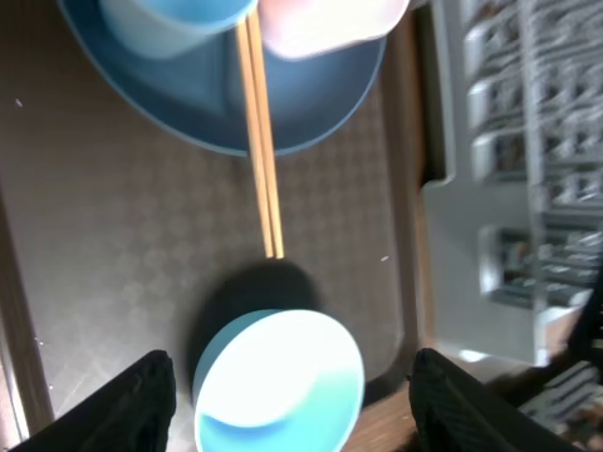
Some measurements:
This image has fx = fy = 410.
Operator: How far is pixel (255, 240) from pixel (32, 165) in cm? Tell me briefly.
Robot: It comes to 14.3 centimetres.
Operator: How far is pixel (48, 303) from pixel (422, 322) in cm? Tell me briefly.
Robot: It comes to 29.3 centimetres.
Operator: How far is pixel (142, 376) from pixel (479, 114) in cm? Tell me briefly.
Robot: It comes to 30.8 centimetres.
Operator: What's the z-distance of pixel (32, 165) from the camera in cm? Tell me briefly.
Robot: Roughly 21.8 centimetres.
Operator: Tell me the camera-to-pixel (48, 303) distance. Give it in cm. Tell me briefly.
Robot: Looks like 22.6 centimetres.
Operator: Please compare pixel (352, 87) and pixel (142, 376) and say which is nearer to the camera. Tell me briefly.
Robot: Pixel (142, 376).
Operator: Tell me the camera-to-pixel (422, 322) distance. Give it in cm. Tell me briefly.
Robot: Approximately 36.9 centimetres.
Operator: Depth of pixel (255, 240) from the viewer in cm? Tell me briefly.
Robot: The depth is 29.0 centimetres.
